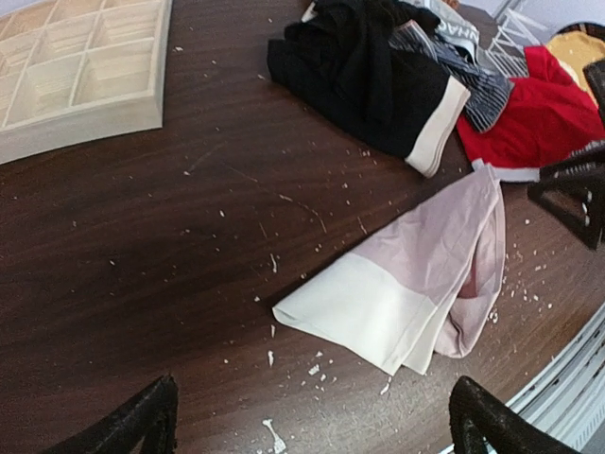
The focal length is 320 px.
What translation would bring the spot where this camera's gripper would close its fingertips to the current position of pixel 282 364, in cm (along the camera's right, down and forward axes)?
(-2.5, 5.3, 15.1)

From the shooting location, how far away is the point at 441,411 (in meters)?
0.257

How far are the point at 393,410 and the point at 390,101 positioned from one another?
30.4 cm

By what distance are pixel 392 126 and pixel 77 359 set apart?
1.256ft

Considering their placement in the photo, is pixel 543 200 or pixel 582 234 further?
pixel 543 200

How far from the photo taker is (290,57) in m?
0.316

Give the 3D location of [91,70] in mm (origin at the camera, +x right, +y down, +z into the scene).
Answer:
(-247, -186, 265)

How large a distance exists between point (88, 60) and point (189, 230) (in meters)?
0.235

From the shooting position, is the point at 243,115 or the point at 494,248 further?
the point at 243,115

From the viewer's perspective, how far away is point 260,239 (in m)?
0.276

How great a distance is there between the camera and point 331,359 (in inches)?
10.00

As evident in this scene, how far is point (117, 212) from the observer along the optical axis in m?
0.253

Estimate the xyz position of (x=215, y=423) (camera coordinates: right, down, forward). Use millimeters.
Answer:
(-77, 150, 216)

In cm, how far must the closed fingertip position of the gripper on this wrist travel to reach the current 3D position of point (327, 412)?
17.4

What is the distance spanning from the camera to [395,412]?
0.249 metres

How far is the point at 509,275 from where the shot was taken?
325 millimetres

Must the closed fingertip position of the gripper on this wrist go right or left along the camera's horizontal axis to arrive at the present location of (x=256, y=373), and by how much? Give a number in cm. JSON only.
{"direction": "left", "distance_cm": 4.5}

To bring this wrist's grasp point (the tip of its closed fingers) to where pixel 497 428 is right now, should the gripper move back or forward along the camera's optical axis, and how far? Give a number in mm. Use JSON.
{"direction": "back", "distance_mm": 31}

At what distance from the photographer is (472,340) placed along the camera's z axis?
0.253 metres

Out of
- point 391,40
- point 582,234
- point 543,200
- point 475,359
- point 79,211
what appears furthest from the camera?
point 391,40

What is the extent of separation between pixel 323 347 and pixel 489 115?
1.218 ft

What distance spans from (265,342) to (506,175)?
36.5cm

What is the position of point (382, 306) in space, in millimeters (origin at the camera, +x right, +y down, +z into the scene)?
(63, 63, 275)

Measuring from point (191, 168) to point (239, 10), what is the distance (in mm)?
282

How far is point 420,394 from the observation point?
0.847 feet

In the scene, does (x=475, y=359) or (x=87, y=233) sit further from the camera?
(x=475, y=359)

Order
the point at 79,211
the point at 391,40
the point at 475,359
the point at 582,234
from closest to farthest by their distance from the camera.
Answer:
the point at 582,234
the point at 79,211
the point at 475,359
the point at 391,40
